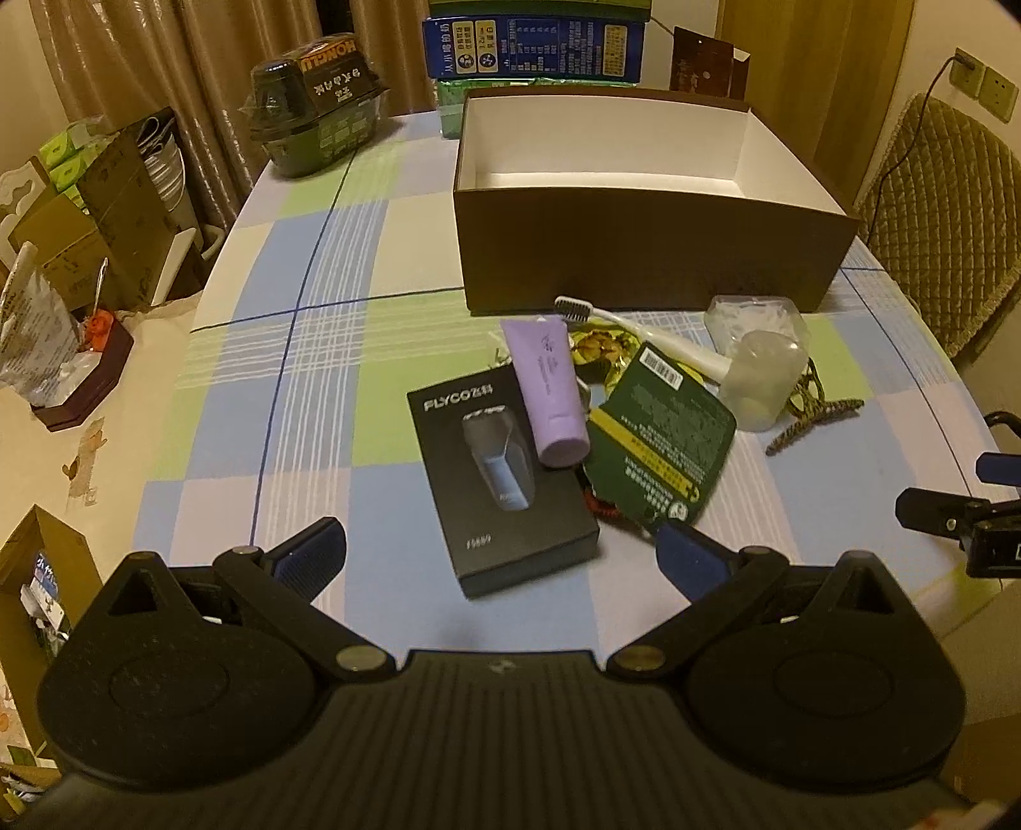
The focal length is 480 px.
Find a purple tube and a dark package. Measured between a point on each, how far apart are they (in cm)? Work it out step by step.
Purple tube: pixel (536, 344), depth ≈ 29.7 cm
Dark package: pixel (313, 105), depth ≈ 48.5 cm
Gap in the image plane ≈ 43.5 cm
Depth gap = 48.5 - 29.7 = 18.8 cm
Straight-line distance = √(gap in the image plane² + depth gap²) = √(43.5² + 18.8²) = 47.4 cm
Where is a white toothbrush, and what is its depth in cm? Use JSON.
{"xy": [710, 364], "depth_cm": 34.4}
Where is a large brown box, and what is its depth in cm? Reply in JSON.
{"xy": [604, 197], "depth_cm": 30.6}
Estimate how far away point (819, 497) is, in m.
0.287
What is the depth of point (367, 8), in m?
1.016
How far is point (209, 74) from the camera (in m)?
1.032
